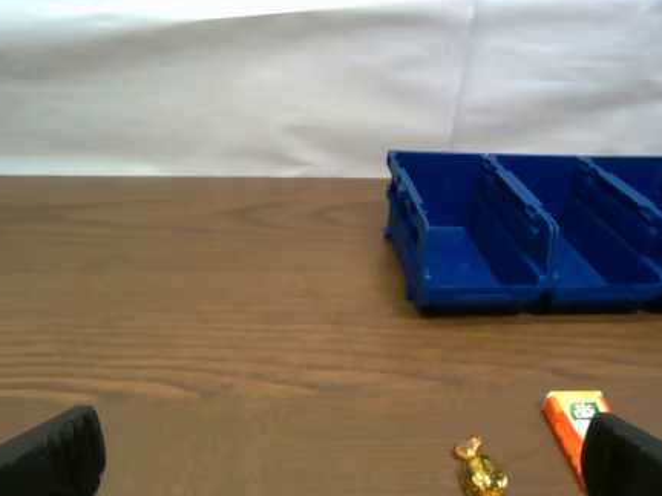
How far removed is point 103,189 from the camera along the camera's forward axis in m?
0.574

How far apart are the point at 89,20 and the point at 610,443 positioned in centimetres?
62.1

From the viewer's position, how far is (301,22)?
0.558 metres

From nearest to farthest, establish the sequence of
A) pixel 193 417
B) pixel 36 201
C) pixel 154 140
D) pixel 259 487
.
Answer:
pixel 259 487 < pixel 193 417 < pixel 36 201 < pixel 154 140

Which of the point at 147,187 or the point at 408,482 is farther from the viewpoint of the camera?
the point at 147,187

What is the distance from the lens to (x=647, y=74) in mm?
614

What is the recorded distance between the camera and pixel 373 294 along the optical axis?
0.423m

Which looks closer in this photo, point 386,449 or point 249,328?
point 386,449

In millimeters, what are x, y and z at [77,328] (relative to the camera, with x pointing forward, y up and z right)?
(368, -60, -189)

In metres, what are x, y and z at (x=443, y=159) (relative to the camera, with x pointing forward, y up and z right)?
(0.505, 0.089, 0.115)

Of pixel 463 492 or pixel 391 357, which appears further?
pixel 391 357

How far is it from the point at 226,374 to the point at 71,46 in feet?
1.421

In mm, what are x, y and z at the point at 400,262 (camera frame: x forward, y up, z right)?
(469, -14, 66)

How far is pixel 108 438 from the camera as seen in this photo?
28.7cm

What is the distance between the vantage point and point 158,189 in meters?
0.582

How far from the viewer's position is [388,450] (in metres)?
0.290

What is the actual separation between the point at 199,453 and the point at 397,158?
33.2cm

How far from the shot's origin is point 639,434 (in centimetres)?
8.1

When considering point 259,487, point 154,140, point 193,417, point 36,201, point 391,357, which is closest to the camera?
point 259,487

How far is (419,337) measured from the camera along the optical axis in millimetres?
378

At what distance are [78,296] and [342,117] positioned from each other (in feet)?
1.183

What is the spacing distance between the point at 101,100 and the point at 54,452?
577 millimetres

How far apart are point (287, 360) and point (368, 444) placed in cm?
8.7
